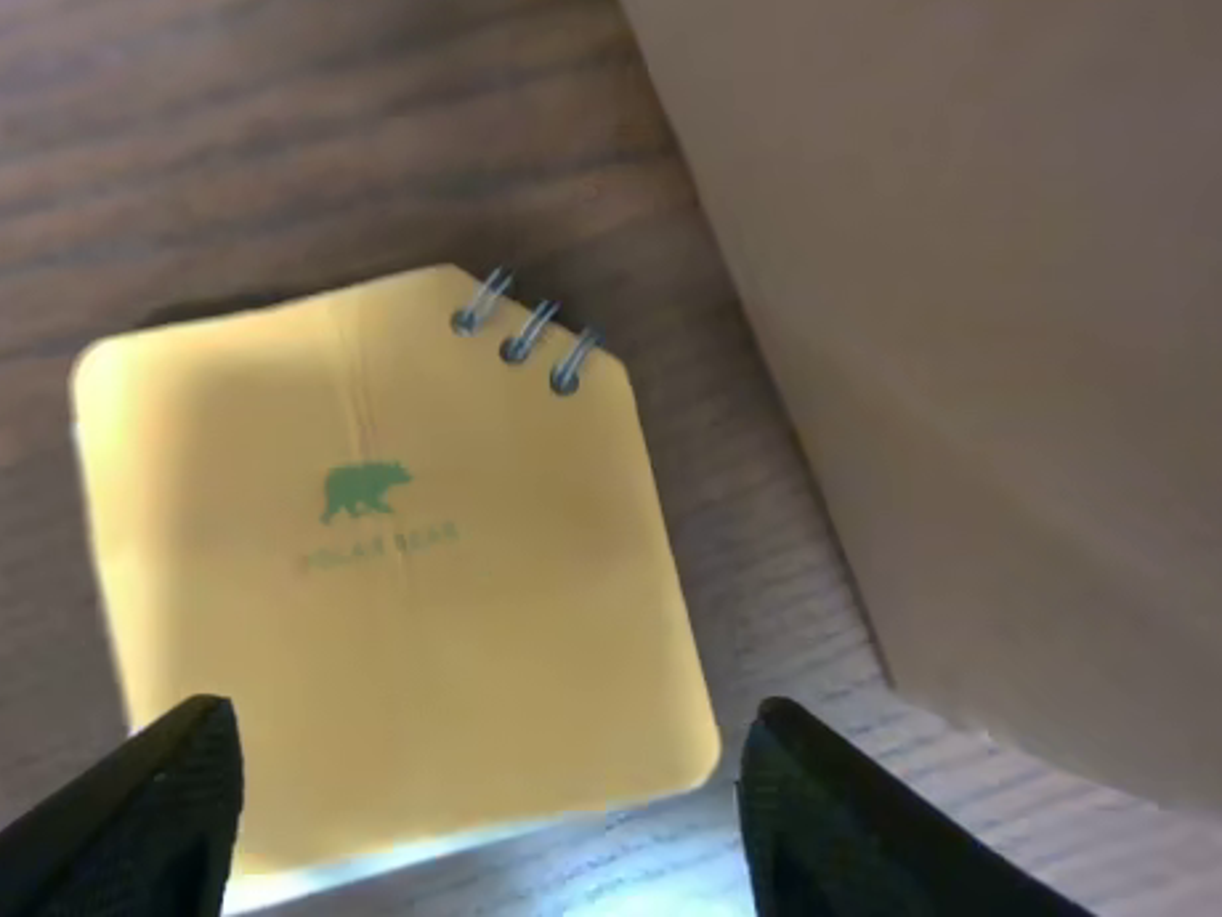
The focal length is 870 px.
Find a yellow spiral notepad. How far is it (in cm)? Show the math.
Location: (399, 559)
Endpoints: (313, 296), (453, 848)
Apparent size = √((453 - 313)² + (848 - 296)²) = 569 px
True size ≈ 8.1 cm
Depth = focal length · true size / apparent size = 870 · 8.1 / 569 = 12.4 cm
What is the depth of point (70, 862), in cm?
6.1
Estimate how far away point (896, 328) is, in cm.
9.3
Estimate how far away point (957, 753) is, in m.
0.131
